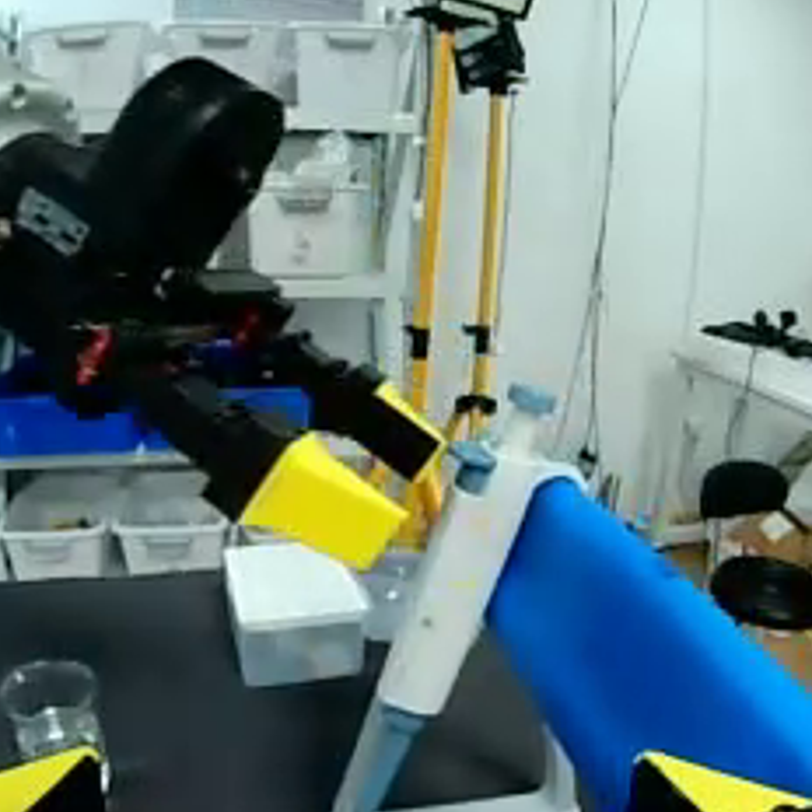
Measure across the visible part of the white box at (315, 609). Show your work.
Actual size ≈ 10.5 cm
Endpoints: (232, 619), (365, 604)
Size in pixels = sqrt((365 - 232)^2 + (619 - 604)^2) = 134 px
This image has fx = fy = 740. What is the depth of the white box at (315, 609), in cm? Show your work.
Depth = focal length * actual size / size in pixels = 740 * 10.5 / 134 = 58.0 cm
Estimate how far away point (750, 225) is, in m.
2.551
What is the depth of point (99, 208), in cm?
20.6
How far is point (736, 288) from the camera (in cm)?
264.3
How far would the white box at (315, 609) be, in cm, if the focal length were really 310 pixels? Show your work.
Depth = focal length * actual size / size in pixels = 310 * 10.5 / 134 = 24.3 cm
